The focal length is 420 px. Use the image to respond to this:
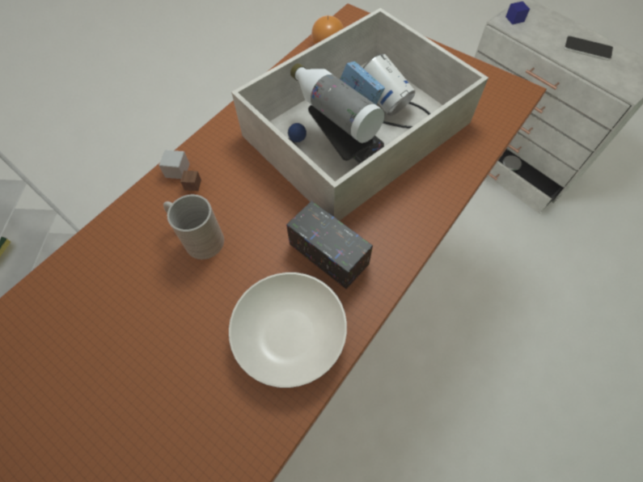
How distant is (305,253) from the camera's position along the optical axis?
75.9 centimetres

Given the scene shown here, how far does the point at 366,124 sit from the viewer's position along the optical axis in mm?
746

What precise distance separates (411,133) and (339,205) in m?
0.183

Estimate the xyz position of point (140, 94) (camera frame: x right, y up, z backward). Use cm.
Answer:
(-95.1, 77.1, -222.0)

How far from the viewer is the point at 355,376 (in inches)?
59.40

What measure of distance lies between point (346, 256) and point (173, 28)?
2378 mm

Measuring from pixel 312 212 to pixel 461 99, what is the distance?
1.200ft

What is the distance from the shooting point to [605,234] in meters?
1.775

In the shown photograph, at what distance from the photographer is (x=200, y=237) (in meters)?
0.710

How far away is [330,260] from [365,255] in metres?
0.060

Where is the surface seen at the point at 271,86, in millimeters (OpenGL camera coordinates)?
(-102, 316, -862)

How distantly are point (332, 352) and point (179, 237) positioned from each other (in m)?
0.317

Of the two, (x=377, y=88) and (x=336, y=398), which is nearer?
(x=377, y=88)

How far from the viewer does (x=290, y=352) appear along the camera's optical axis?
0.685 metres

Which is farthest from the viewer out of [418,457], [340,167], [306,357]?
[418,457]

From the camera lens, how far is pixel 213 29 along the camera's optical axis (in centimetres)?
247.4

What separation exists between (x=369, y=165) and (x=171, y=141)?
159.4 centimetres

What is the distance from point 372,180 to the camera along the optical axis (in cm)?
78.6

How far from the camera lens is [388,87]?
87.5 cm

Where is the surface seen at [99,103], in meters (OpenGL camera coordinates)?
(-1.147, 0.710, -2.189)

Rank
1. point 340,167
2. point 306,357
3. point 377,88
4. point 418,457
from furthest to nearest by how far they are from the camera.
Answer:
point 418,457 > point 340,167 > point 377,88 > point 306,357

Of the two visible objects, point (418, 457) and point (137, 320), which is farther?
point (418, 457)
